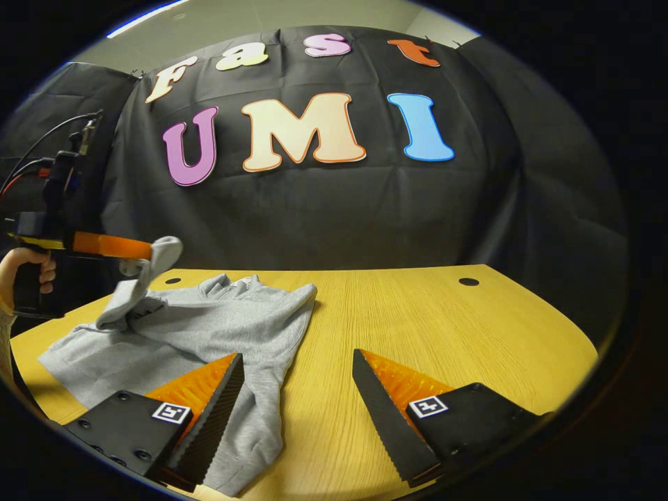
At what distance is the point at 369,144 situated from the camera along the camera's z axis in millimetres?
584

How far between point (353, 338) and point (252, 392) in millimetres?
174

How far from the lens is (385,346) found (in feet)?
0.936

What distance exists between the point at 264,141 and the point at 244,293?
0.512 metres

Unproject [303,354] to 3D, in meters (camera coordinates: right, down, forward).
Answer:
(-0.038, 0.163, 0.273)

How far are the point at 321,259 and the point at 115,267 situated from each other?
0.936m

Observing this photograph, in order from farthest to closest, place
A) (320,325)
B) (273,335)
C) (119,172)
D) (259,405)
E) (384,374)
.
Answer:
(119,172) > (320,325) > (273,335) > (259,405) > (384,374)

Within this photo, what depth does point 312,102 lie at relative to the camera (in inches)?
21.92

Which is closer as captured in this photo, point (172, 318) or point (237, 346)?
point (237, 346)

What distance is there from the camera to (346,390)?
203 mm

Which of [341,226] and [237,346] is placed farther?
[341,226]

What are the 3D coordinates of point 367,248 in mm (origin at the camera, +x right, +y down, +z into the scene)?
(100, -8, 649)

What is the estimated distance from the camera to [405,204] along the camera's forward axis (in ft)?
2.022

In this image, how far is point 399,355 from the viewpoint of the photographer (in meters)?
0.260

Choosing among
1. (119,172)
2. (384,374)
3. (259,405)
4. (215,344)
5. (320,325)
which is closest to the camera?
(384,374)

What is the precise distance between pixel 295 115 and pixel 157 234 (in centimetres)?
71.4

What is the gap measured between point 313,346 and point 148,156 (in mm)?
985

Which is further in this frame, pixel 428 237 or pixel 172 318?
pixel 428 237

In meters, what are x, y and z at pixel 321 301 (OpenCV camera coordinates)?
(-0.023, 0.119, 0.447)

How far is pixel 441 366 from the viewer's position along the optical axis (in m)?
0.225

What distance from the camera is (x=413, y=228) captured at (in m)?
0.630

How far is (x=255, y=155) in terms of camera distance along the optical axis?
595mm

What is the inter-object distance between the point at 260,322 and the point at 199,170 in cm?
63.4
